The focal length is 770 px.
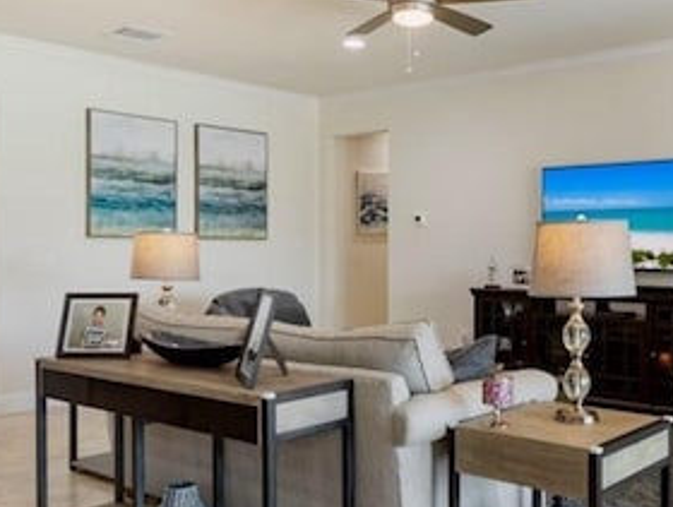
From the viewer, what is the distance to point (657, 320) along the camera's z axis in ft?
15.8

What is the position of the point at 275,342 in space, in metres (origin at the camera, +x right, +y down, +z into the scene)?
(-0.22, 0.35, 3.08)

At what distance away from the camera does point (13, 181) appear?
232 inches

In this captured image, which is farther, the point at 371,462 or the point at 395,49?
the point at 395,49

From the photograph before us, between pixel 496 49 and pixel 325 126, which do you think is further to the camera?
pixel 325 126

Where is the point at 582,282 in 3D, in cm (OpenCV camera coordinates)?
(83, 10, 248)

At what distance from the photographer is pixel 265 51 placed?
5900mm

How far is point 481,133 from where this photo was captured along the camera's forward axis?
21.0ft

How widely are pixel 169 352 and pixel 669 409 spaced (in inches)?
130

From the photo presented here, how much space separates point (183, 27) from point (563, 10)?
2.51m

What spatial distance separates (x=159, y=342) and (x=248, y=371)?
677 millimetres

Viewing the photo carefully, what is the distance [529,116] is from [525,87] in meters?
0.24

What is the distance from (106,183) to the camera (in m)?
6.34

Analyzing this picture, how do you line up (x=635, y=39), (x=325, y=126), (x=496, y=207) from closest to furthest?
(x=635, y=39) → (x=496, y=207) → (x=325, y=126)

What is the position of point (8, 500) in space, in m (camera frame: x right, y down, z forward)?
(-1.51, 1.17, 3.91)

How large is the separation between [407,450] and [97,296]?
1.58 meters

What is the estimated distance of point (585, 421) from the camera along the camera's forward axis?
253cm

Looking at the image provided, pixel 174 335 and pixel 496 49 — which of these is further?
pixel 496 49

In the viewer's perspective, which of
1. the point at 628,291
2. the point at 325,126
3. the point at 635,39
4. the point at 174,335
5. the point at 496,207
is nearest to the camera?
the point at 628,291

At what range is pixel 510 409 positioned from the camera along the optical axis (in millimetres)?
2769

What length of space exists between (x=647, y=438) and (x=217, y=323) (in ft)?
5.66

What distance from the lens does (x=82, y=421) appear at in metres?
5.41

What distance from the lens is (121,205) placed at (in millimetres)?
6413
